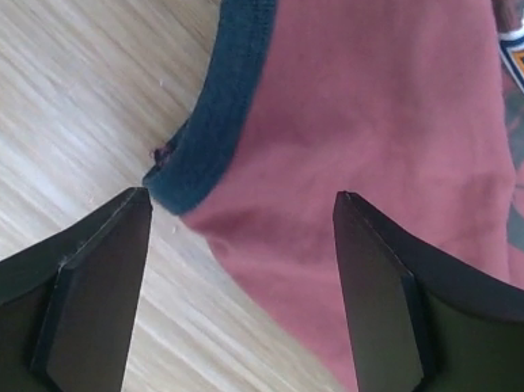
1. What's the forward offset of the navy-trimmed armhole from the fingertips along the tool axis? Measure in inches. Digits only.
0.7
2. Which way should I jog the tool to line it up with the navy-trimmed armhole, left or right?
left
